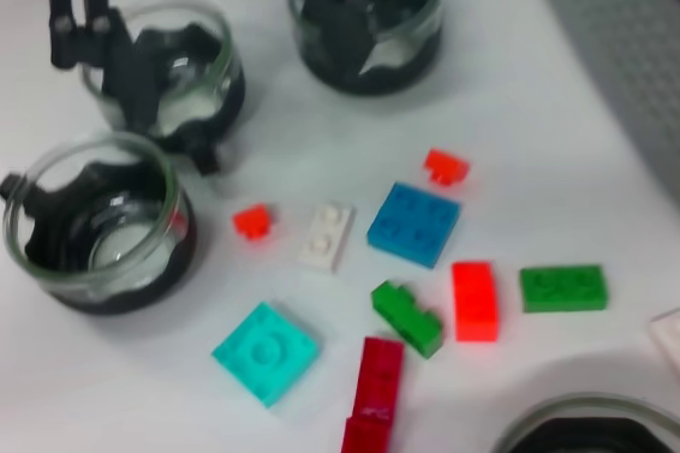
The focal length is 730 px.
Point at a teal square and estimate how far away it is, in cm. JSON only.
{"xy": [267, 352], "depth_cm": 29.2}
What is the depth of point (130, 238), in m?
0.346
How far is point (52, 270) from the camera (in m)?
0.307
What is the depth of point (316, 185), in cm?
34.3
